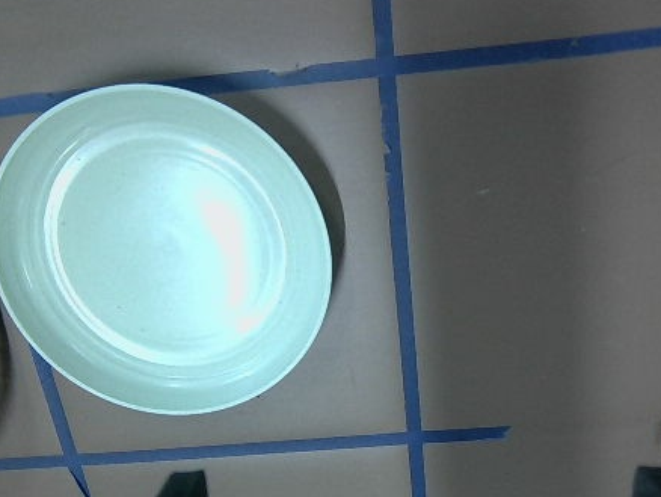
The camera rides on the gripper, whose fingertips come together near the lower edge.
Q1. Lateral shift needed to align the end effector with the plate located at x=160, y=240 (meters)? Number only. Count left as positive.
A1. 0.139

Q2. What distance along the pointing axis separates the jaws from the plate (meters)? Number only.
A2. 0.263

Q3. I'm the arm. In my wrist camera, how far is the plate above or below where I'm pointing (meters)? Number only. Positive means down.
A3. -0.027

